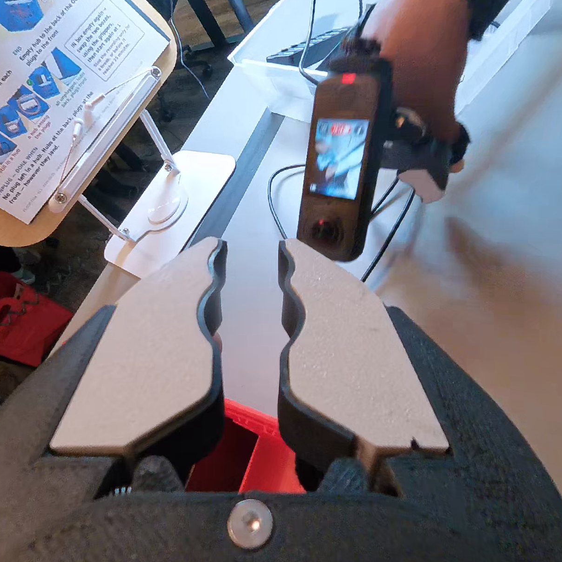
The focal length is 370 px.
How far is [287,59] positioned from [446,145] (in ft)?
0.944

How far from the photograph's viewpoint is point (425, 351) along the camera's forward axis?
0.085m

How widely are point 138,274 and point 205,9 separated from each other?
2366 millimetres

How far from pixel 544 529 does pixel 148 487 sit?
0.058 m

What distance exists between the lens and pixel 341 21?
0.586 m

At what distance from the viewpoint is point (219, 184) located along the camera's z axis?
53.6cm

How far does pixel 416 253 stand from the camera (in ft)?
1.193

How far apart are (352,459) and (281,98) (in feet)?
1.720

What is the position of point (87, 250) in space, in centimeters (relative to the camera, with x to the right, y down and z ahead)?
(-105.9, -17.1, 194.8)

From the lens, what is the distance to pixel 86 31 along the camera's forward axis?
398 mm

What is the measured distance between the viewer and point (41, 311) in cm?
158.4

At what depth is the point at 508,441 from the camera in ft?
0.226

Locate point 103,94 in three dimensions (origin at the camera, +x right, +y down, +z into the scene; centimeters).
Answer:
(-20.2, -21.3, 40.1)

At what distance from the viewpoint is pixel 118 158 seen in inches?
84.88

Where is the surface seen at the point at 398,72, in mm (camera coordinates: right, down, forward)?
(74, -135, 242)

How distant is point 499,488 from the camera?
0.062 meters

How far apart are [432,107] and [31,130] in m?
0.390
